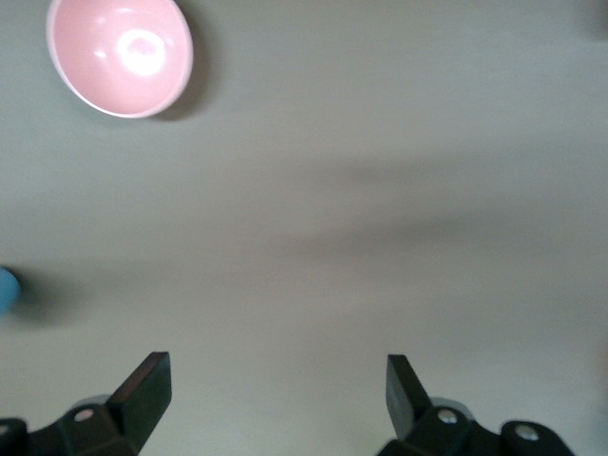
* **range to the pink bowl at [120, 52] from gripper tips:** 40.3 cm
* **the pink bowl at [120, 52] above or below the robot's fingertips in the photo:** above
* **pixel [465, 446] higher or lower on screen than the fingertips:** lower
